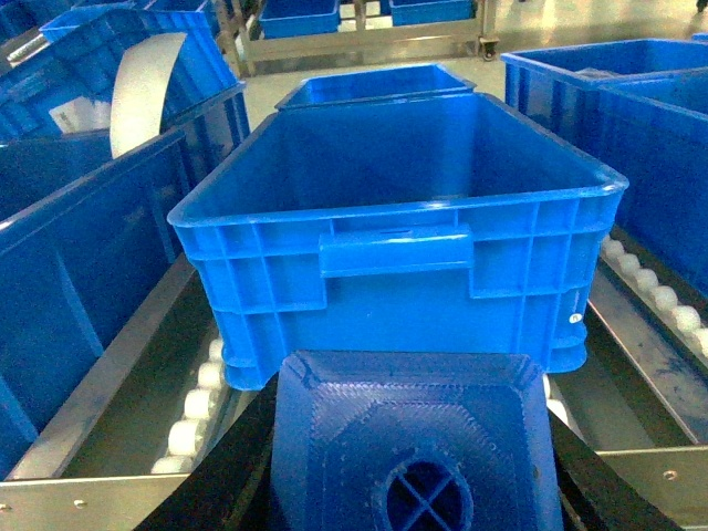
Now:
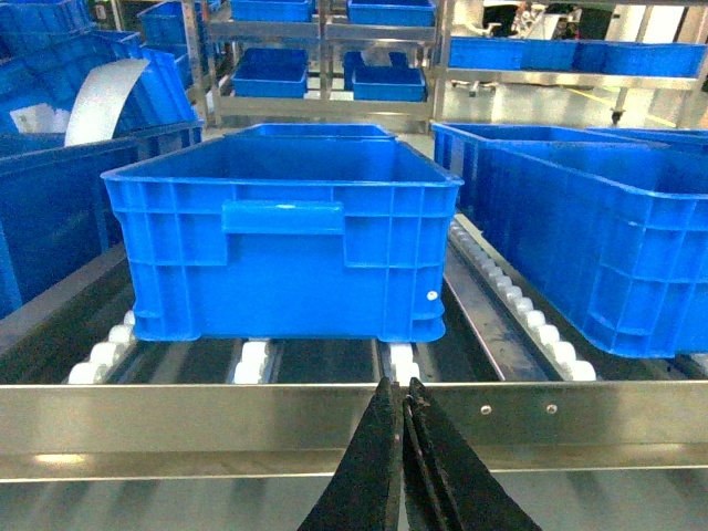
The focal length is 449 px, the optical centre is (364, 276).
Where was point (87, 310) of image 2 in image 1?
[169, 343]
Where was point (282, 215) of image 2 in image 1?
[395, 251]
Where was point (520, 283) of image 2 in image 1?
[644, 259]
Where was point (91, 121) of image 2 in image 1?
[134, 115]
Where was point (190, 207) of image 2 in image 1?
[278, 247]
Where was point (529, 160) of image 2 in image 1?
[666, 111]
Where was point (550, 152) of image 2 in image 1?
[676, 87]
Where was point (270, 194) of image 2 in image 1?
[376, 224]
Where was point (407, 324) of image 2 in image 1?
[544, 355]
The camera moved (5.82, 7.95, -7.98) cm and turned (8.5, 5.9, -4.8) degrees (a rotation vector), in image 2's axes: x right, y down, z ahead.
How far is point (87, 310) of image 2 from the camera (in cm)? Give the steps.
Match in image 1: (169, 343)
Lens distortion: small
Corrected for the turn = (169, 343) rotated by (-8.5, -5.9, 4.8) degrees = (95, 398)
Parallax in y = 398 − 310 = 88 px
Pixels from centre = 398 − 276 = 122 px
Depth = (focal length × move down − pixels from centre × move ahead) ÷ parallax = (449 × 7.95 − 122 × (-7.98)) ÷ 88 = (3569.55 − (-973.56)) ÷ 88 = 4543.11 ÷ 88 = 51.6 cm
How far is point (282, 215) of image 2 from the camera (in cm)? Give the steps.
Match in image 1: (395, 251)
Lens distortion: small
Corrected for the turn = (395, 251) rotated by (-8.5, -5.9, 4.8) degrees = (348, 318)
Parallax in y = 318 − 215 = 103 px
Pixels from centre = 318 − 276 = 42 px
Depth = (focal length × move down − pixels from centre × move ahead) ÷ parallax = (449 × 7.95 − 42 × (-7.98)) ÷ 103 = (3569.55 − (-335.16)) ÷ 103 = 3904.71 ÷ 103 = 37.9 cm
